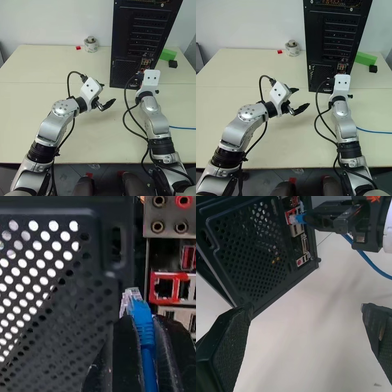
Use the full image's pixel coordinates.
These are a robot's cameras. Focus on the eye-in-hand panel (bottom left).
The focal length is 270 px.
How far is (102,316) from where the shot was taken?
159 millimetres

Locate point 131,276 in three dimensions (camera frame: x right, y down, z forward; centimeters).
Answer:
(1.8, -1.0, 14.3)

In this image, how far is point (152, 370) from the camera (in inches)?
2.96

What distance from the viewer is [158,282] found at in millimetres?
145

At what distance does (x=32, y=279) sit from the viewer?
15.3 centimetres

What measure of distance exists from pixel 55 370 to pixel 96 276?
8.2 cm

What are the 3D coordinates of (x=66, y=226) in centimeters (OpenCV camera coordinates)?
(-1.6, -3.3, 13.3)

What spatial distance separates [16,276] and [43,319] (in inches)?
1.24

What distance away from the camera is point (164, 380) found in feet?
0.220

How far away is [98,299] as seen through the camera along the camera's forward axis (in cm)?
15.4

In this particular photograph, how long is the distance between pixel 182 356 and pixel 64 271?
0.307 ft

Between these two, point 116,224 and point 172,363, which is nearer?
point 172,363

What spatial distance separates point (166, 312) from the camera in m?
0.153

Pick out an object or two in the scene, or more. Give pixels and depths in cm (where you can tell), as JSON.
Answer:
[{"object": "red-framed port", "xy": [166, 286], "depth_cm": 14.6}, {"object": "blue ethernet cable", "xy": [143, 360]}]

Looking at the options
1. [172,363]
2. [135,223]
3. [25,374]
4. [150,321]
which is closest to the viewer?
[172,363]

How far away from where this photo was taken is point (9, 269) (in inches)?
5.99

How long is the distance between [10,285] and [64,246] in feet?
0.142

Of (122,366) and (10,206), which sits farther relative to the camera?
(10,206)
